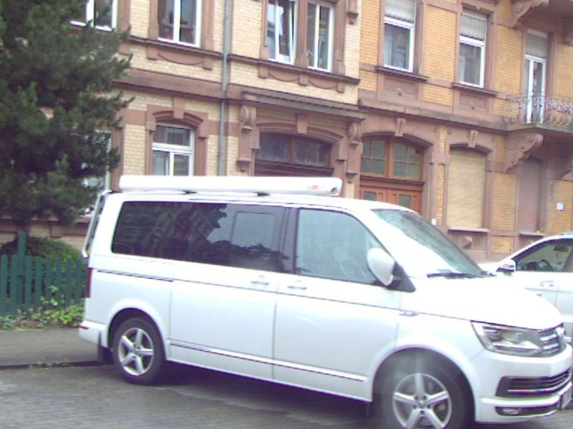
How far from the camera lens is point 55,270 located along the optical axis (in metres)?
9.91

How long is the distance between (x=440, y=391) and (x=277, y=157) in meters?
11.7

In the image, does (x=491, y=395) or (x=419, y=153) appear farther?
(x=419, y=153)

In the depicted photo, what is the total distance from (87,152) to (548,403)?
25.5 feet

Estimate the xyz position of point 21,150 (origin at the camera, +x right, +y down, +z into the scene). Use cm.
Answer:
(-389, -91, 1015)

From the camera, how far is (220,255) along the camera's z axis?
6588 millimetres

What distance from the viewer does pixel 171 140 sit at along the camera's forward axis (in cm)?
1576

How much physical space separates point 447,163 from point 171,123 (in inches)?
335

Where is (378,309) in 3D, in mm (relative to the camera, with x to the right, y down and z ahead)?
(725, 746, 5804)

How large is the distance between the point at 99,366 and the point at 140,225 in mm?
1657

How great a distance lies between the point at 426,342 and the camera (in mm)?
5563

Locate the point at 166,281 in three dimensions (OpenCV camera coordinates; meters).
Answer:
(-1.19, 0.62, 6.82)

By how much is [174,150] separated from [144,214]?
330 inches

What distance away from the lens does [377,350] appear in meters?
5.76

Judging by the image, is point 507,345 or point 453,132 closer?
point 507,345

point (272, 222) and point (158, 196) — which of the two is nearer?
point (272, 222)

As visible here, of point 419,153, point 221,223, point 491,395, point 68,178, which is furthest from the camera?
point 419,153

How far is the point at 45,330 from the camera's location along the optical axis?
31.1ft

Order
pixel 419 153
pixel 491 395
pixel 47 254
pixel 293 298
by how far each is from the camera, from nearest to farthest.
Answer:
pixel 491 395
pixel 293 298
pixel 47 254
pixel 419 153

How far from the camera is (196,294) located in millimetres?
6647

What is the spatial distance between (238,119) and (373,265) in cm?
1050

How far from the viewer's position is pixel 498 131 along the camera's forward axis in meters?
21.2

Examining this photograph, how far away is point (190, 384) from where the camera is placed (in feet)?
23.0
